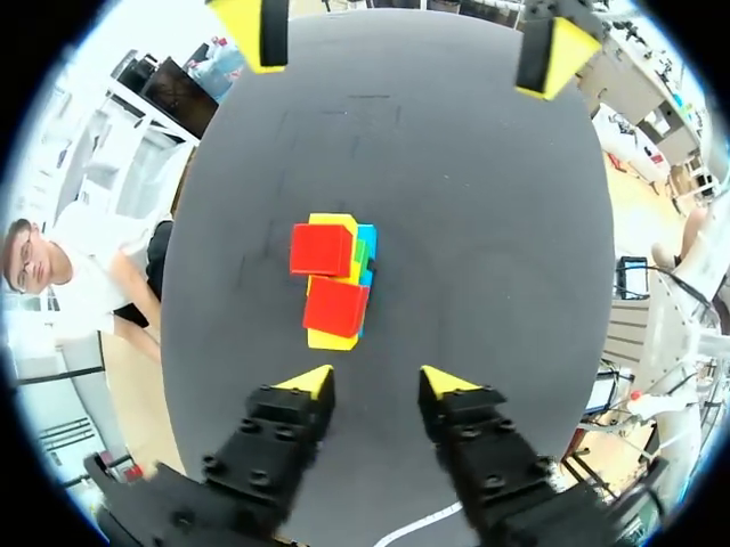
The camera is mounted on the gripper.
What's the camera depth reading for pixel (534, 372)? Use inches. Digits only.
8.8
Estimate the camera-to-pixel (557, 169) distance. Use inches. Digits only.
9.1
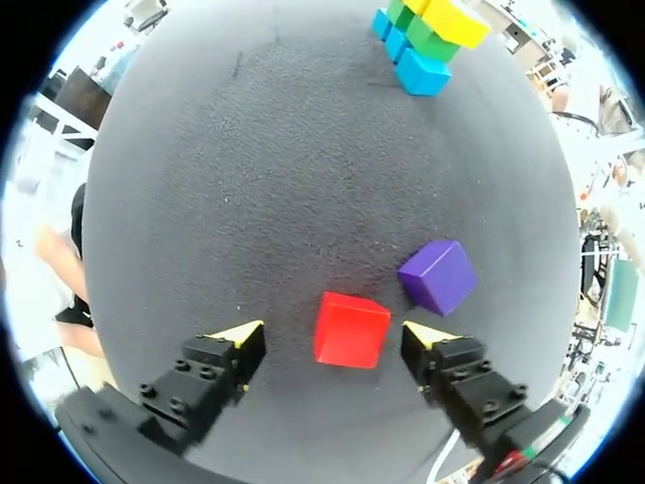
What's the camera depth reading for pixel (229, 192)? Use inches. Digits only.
4.5
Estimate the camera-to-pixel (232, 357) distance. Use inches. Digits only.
2.9
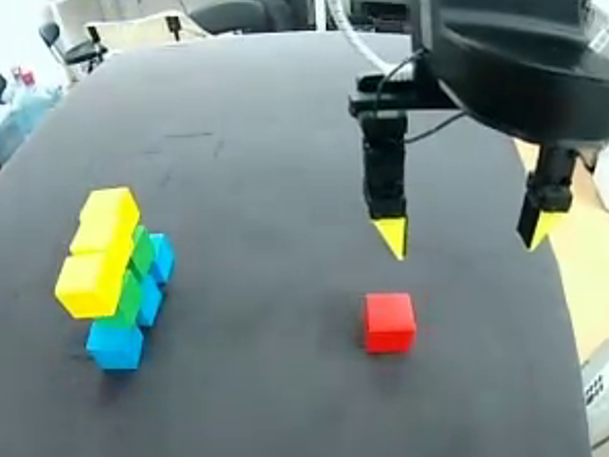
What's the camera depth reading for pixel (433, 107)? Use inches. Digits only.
8.1
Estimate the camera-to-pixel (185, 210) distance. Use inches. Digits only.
16.1
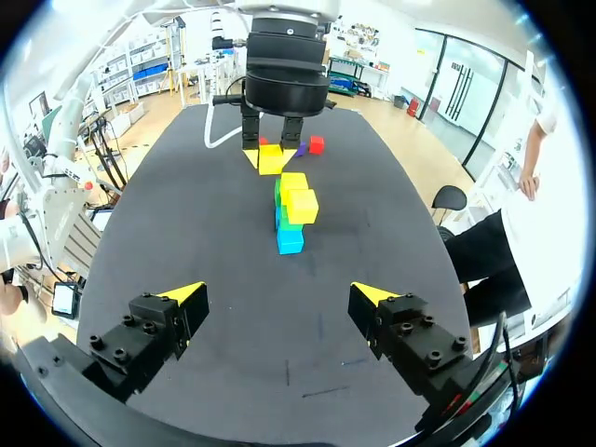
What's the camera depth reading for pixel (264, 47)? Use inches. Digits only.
4.8
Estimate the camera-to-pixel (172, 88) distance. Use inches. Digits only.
110.8
